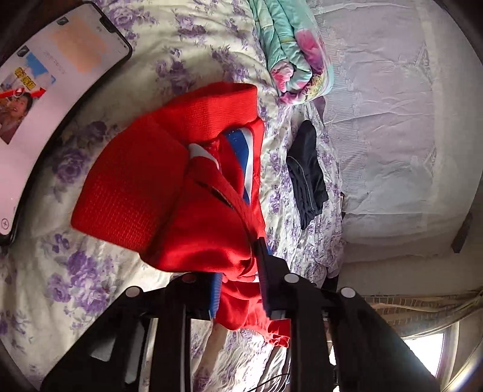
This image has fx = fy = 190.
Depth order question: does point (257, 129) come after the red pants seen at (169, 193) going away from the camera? yes
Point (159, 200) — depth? ~7.6 centimeters
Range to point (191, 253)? ~7.9 centimeters
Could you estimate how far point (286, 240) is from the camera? ~40.8 centimeters
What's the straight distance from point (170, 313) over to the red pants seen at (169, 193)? ~5.2 centimeters
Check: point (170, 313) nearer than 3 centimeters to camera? no
